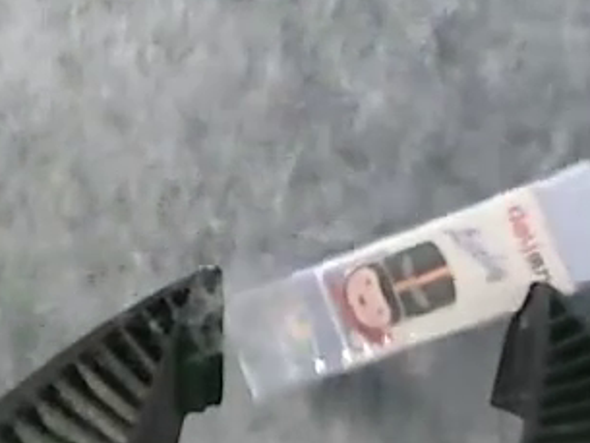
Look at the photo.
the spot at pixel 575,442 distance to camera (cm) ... 9.8
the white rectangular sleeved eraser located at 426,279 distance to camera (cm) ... 12.8
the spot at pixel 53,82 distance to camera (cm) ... 16.2
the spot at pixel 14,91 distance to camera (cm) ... 16.5
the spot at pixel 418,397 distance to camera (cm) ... 14.3
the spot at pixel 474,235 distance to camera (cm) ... 12.6
